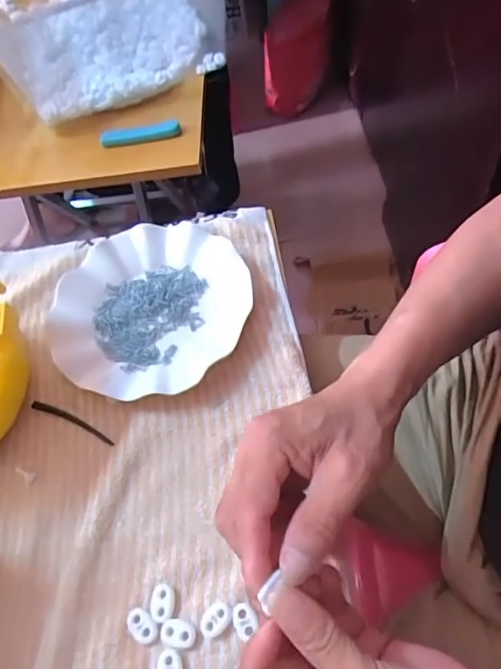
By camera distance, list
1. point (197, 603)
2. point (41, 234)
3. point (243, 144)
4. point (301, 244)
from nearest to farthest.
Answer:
point (197, 603) < point (41, 234) < point (301, 244) < point (243, 144)

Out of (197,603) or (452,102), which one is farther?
(452,102)

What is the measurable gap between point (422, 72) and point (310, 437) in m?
1.387

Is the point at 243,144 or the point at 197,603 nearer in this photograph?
the point at 197,603

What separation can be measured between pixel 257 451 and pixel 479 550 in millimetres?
243

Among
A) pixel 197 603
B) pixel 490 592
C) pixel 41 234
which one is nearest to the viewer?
pixel 197 603

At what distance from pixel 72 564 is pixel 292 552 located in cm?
18.6

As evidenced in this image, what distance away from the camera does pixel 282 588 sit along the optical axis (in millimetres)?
246

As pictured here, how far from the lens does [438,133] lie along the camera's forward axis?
1433 millimetres

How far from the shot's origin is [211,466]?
373mm

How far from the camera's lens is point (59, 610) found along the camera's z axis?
0.336m

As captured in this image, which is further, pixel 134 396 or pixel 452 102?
pixel 452 102

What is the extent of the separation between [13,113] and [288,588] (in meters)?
0.674

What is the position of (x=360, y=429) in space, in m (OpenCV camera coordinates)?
(0.060, 0.051, 0.264)

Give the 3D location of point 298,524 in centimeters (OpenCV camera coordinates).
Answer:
(2.5, 9.8, 25.4)

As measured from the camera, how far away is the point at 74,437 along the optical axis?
404 mm

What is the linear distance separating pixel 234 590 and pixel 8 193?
1.732 feet

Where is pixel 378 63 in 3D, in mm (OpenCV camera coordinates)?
(348, -736, 1331)

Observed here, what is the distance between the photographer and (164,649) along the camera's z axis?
31.1cm

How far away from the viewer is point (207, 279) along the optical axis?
463 mm

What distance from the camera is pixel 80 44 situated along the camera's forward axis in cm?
70.6

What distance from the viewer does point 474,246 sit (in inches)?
14.35
